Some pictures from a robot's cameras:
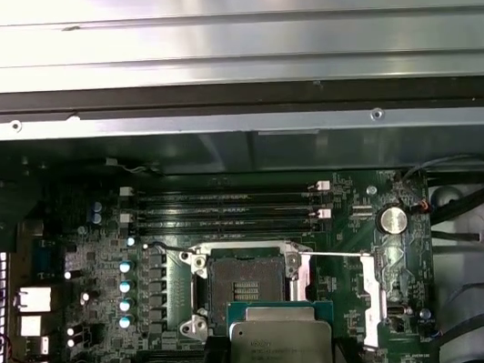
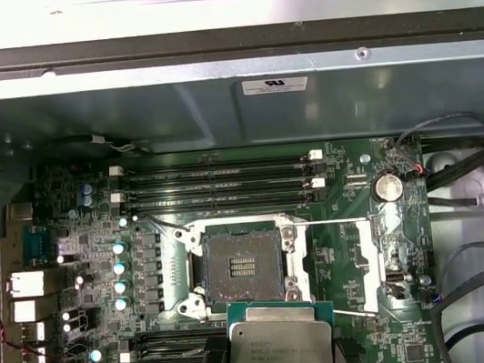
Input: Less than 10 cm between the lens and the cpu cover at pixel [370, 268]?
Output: No
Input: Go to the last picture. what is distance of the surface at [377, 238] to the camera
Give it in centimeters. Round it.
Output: It's roughly 27 cm from the lens.
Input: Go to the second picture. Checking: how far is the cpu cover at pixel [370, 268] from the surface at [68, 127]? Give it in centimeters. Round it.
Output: 22 cm
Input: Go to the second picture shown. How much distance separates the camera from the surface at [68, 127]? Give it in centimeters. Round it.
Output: 21 cm.
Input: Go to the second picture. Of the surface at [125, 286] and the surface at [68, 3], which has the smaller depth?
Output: The surface at [125, 286] is nearer.
